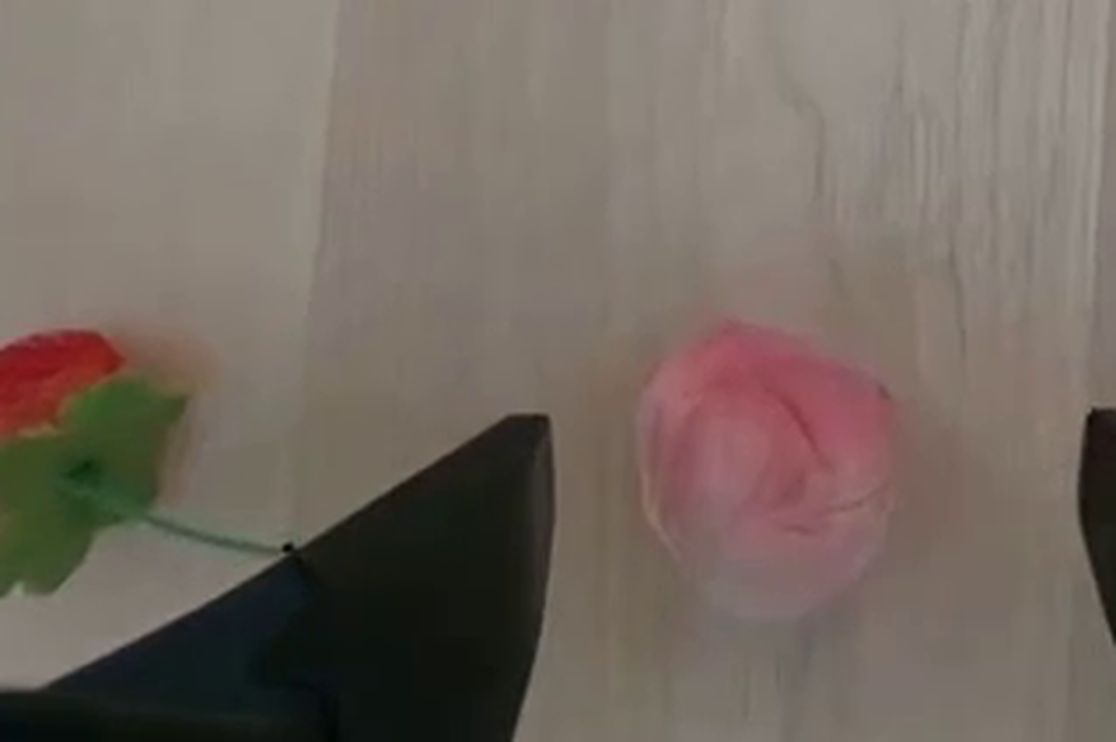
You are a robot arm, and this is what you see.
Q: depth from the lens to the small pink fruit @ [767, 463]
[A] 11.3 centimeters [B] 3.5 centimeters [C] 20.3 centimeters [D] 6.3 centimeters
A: A
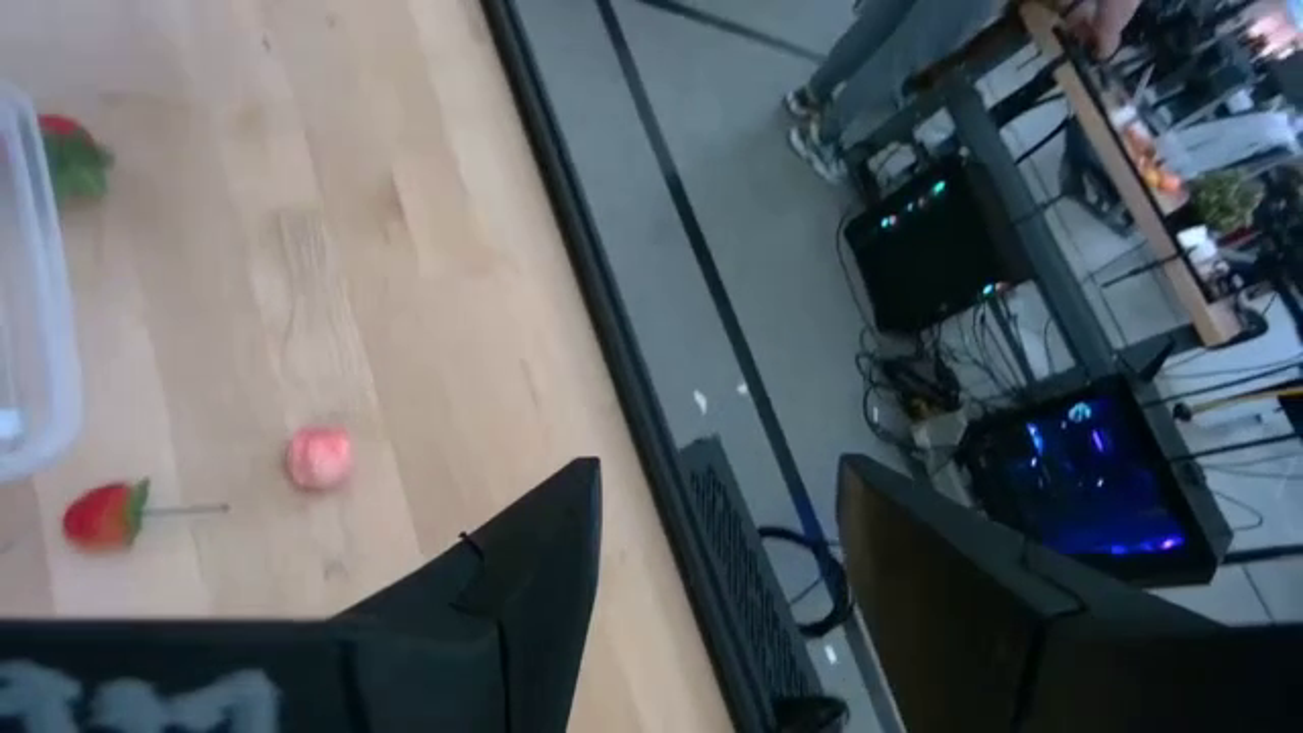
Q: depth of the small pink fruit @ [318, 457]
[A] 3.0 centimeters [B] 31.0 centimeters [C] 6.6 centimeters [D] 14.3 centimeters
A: B
